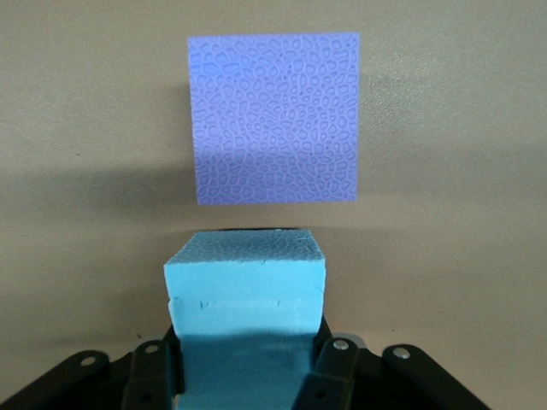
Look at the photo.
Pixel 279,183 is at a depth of 11.2 cm.
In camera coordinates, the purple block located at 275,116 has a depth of 10.8 cm.
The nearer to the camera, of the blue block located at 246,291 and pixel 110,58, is the blue block located at 246,291.
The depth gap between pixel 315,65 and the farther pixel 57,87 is 5.9 cm.
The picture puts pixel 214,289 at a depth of 11.7 cm.
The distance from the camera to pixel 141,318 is 18.6 cm.
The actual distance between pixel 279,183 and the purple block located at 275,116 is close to 2.2 cm.
